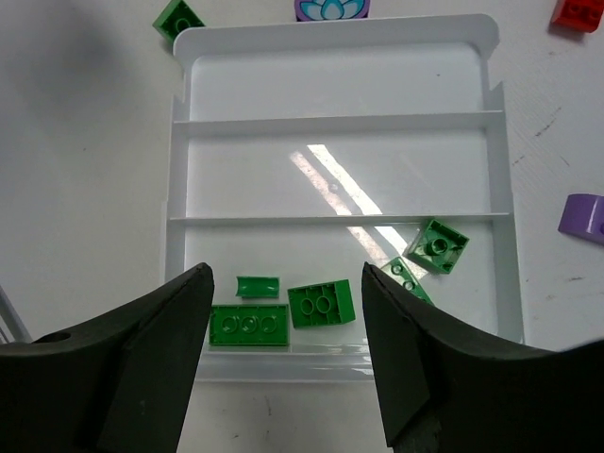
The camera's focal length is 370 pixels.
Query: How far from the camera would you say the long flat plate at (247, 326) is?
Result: about 300 millimetres
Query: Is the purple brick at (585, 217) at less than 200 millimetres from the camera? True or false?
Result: false
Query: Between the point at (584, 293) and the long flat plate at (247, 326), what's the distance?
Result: about 273 millimetres
